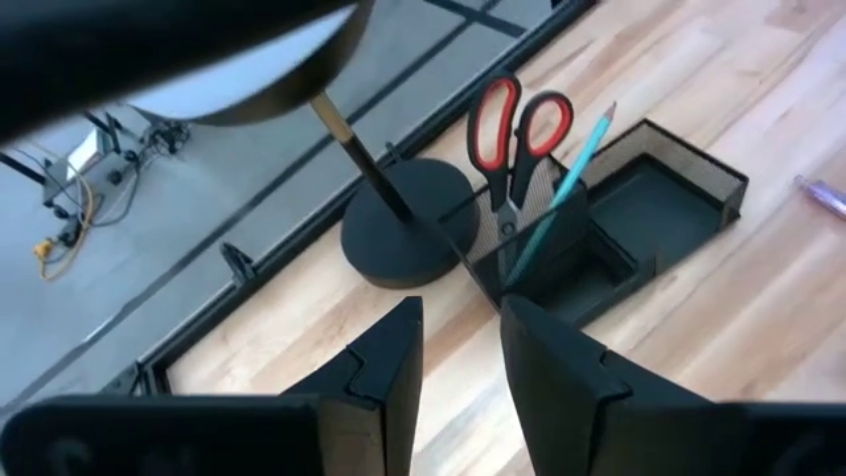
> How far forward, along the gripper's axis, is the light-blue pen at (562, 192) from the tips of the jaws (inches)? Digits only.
8.5
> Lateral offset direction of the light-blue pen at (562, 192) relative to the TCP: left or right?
right
